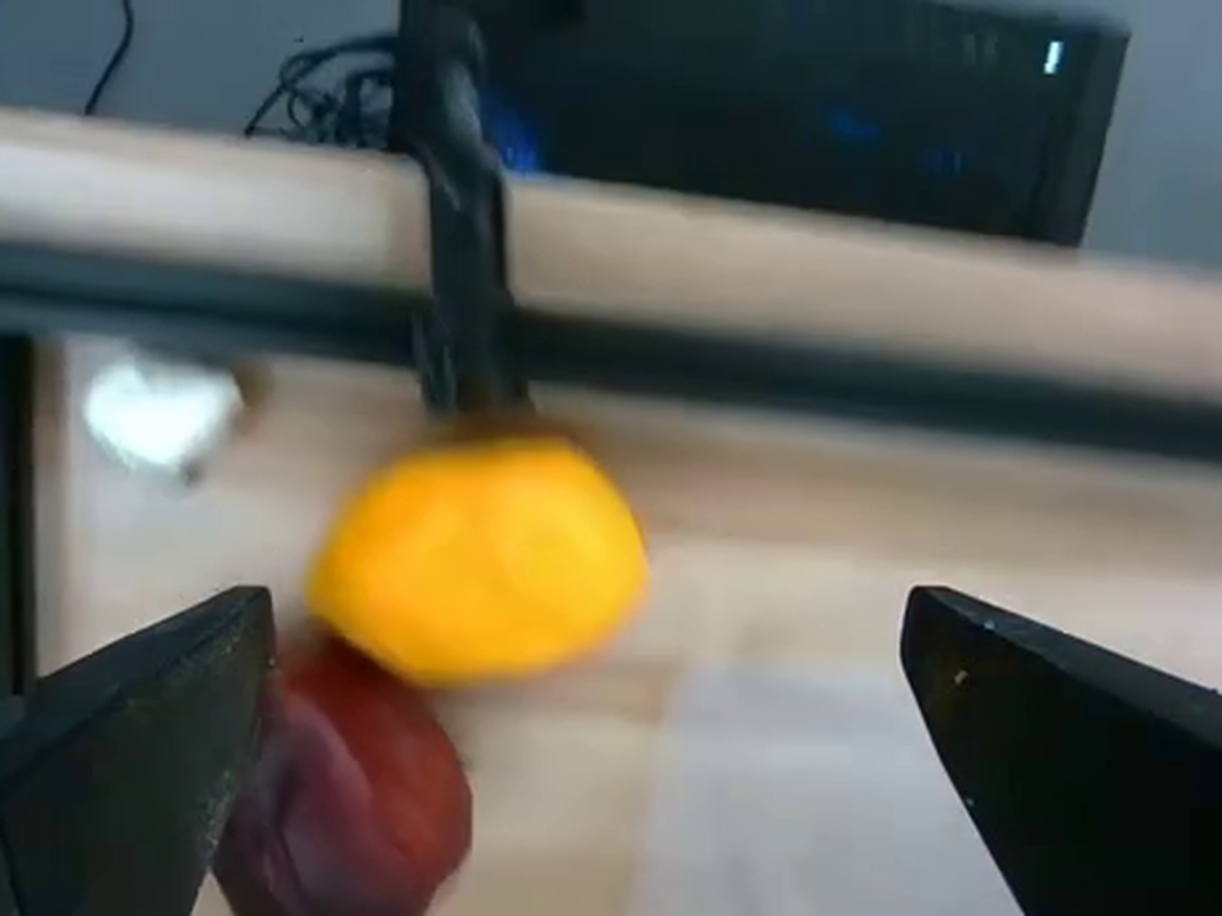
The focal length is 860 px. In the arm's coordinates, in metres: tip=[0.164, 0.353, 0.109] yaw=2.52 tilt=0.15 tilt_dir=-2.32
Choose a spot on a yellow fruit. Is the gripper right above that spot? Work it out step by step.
Yellow fruit: pixel (479, 558)
Spot straight below the gripper: (565, 509)
Offset right in the image ≈ -0.018 m
Offset up in the image ≈ -0.009 m
Image right, in the arm's axes = (cos(yaw), sin(yaw)) = (cos(2.52), sin(2.52)) = (-0.813, 0.582)
Image up, in the arm's axes = (-sin(yaw), cos(yaw)) = (-0.582, -0.813)
Move = offset right * image right + offset up * image up = -0.018 * (-0.813, 0.582) + (-0.009) * (-0.582, -0.813) = (0.020, -0.003) m
New position = tip + move = (0.164, 0.353) + (0.020, -0.003) = (0.184, 0.350) m
Length of the move = sqrt(0.020^2 + (-0.003)^2) = 0.02022 m
Lined up (within 0.02 m)? 0.02022 >= 0.02, so no
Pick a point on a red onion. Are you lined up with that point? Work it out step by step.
Red onion: pixel (341, 798)
Spot straight below the gripper: (565, 509)
Offset right in the image ≈ -0.049 m
Offset up in the image ≈ -0.065 m
Image right, in the arm's axes = (cos(yaw), sin(yaw)) = (cos(2.52), sin(2.52)) = (-0.813, 0.582)
Image up, in the arm's axes = (-sin(yaw), cos(yaw)) = (-0.582, -0.813)
Move = offset right * image right + offset up * image up = -0.049 * (-0.813, 0.582) + (-0.065) * (-0.582, -0.813) = (0.078, 0.024) m
New position = tip + move = (0.164, 0.353) + (0.078, 0.024) = (0.242, 0.377) m
Length of the move = sqrt(0.078^2 + 0.024^2) = 0.082 m
Lined up (within 0.02 m)? 0.082 >= 0.02, so no
